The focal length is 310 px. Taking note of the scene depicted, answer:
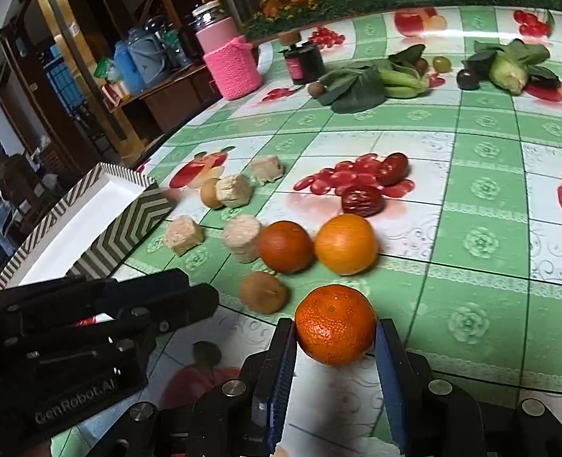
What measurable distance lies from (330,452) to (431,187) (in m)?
0.17

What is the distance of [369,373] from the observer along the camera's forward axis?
0.13m

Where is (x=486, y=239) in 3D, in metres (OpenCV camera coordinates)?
(0.118, 0.005, 0.152)

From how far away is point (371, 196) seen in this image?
0.19m

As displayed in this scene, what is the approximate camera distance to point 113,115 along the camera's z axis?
193.7 centimetres

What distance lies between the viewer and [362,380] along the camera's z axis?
12.7 centimetres

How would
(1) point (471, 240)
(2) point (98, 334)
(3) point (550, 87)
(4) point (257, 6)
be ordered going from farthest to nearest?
(4) point (257, 6)
(3) point (550, 87)
(1) point (471, 240)
(2) point (98, 334)

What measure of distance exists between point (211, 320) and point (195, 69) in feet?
4.98

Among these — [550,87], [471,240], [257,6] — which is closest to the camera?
[471,240]

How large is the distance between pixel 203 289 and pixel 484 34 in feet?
1.74

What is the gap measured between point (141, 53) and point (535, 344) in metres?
1.80

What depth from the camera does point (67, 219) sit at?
16.07 inches

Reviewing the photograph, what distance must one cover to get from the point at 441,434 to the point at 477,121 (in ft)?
0.89

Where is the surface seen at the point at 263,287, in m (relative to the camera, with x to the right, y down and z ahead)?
(-0.010, 0.031, 0.165)

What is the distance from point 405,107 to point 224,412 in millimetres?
317

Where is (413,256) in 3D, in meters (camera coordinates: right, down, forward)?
(0.075, 0.015, 0.165)

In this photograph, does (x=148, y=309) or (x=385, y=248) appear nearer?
(x=148, y=309)

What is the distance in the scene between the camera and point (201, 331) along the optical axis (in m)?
0.18

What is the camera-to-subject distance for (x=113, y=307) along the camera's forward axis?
13.9cm

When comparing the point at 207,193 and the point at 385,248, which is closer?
the point at 385,248

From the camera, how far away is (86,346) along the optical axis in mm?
89

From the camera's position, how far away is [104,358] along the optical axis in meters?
0.08

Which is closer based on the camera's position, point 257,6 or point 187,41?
point 257,6
